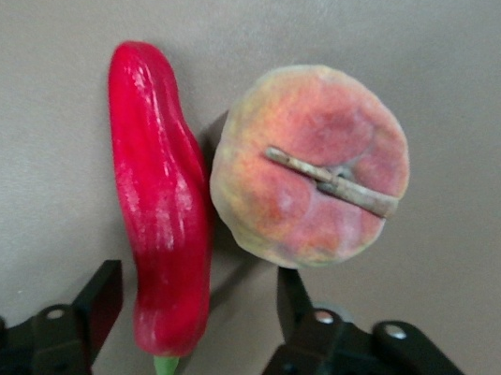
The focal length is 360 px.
To find the peach in the image after spotting the red chili pepper at (x=161, y=176), should I look left or right?
A) right B) left
A)
Held up as a printed transparency and seen from its reverse side, which side of the red chili pepper at (x=161, y=176) would the peach be on, right or left?
A) right B) left
B)
For a loop over y counting down from height-1 in top-left-origin pixel coordinates, which is reached first, the red chili pepper at (x=161, y=176) or the peach?
A) the peach B) the red chili pepper
B)
